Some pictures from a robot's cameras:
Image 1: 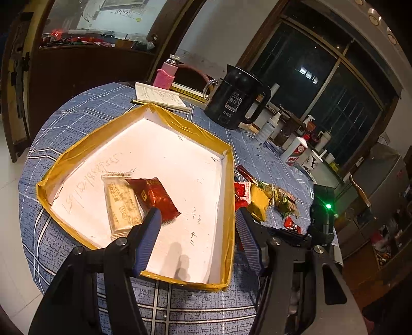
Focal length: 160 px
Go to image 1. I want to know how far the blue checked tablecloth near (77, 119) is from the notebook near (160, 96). about 32.8 cm
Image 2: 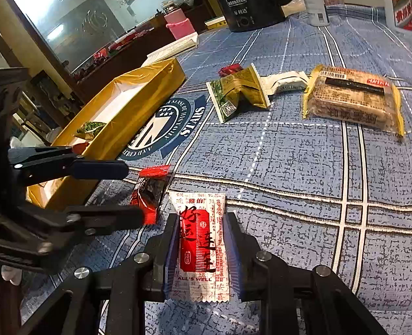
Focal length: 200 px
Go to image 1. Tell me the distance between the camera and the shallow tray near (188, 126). about 36.8 cm
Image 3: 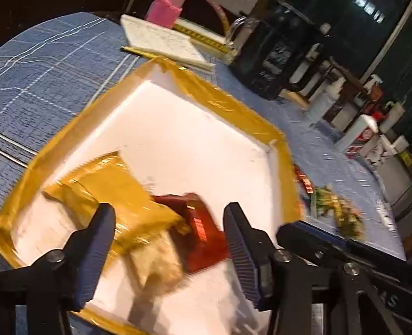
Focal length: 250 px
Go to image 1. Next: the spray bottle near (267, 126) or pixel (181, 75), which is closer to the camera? the spray bottle near (267, 126)
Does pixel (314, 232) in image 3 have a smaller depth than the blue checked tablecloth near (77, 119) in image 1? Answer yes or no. yes
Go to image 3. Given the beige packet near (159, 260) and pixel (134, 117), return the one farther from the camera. pixel (134, 117)
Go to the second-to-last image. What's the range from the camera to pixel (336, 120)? about 14.3 cm
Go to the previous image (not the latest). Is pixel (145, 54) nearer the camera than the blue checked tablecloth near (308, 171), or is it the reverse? the blue checked tablecloth near (308, 171)
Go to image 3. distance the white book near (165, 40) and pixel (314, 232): about 49.0 cm
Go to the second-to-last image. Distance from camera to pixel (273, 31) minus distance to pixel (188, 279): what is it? about 23.6 cm
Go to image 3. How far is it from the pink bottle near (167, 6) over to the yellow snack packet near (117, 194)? about 58.8 cm
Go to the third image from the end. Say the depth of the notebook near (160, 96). about 51.2 cm
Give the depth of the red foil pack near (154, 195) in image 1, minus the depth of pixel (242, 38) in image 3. -43.0 cm
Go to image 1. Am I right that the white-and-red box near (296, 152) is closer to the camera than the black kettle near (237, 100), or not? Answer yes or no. no
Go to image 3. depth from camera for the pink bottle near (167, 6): about 54.1 cm
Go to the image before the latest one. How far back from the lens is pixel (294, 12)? about 36.2 cm
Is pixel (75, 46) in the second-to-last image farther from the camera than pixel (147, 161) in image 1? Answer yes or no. yes
